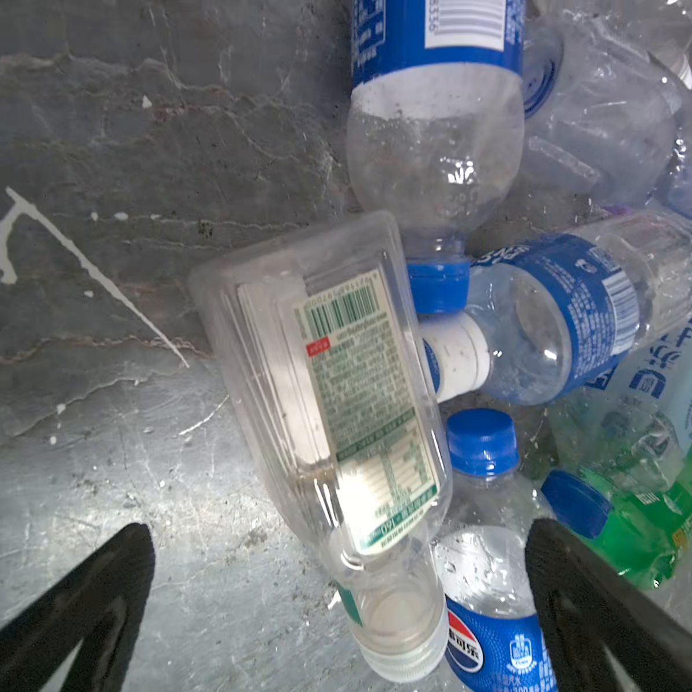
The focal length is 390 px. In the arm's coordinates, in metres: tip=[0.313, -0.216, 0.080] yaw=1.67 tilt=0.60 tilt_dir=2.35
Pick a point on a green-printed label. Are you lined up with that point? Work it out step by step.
Green-printed label: pixel (348, 320)
Going straight down, the gripper lands at: (314, 519)
Error right in the image ≈ 0.008 m
Error up in the image ≈ 0.051 m
Image right, in the arm's axes = (cos(yaw), sin(yaw)) = (cos(1.67), sin(1.67)) = (-0.099, 0.995)
Image up, in the arm's axes = (-sin(yaw), cos(yaw)) = (-0.995, -0.099)
Move = error right * image right + error up * image up = 0.008 * (-0.099, 0.995) + 0.051 * (-0.995, -0.099) = (-0.052, 0.003) m
New position = tip + move = (0.313, -0.216) + (-0.052, 0.003) = (0.261, -0.213) m
Distance to move = sqrt((-0.052)^2 + 0.003^2) = 0.052 m
Lined up (within 0.02 m)? 0.052 >= 0.02, so no
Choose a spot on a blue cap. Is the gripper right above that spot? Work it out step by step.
Blue cap: pixel (478, 428)
Going straight down, the gripper lands at: (314, 519)
Error right in the image ≈ 0.090 m
Error up in the image ≈ 0.002 m
Image right, in the arm's axes = (cos(yaw), sin(yaw)) = (cos(1.67), sin(1.67)) = (-0.099, 0.995)
Image up, in the arm's axes = (-sin(yaw), cos(yaw)) = (-0.995, -0.099)
Move = error right * image right + error up * image up = 0.090 * (-0.099, 0.995) + 0.002 * (-0.995, -0.099) = (-0.011, 0.089) m
New position = tip + move = (0.313, -0.216) + (-0.011, 0.089) = (0.302, -0.127) m
Distance to move = sqrt((-0.011)^2 + 0.089^2) = 0.090 m
Lined up (within 0.02 m)? 0.090 >= 0.02, so no
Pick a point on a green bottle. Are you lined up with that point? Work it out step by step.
Green bottle: pixel (640, 529)
Going straight down, the gripper lands at: (314, 519)
Error right in the image ≈ 0.200 m
Error up in the image ≈ -0.065 m
Image right, in the arm's axes = (cos(yaw), sin(yaw)) = (cos(1.67), sin(1.67)) = (-0.099, 0.995)
Image up, in the arm's axes = (-sin(yaw), cos(yaw)) = (-0.995, -0.099)
Move = error right * image right + error up * image up = 0.200 * (-0.099, 0.995) + (-0.065) * (-0.995, -0.099) = (0.045, 0.205) m
New position = tip + move = (0.313, -0.216) + (0.045, 0.205) = (0.358, -0.011) m
Distance to move = sqrt(0.045^2 + 0.205^2) = 0.210 m
Lined up (within 0.02 m)? 0.210 >= 0.02, so no
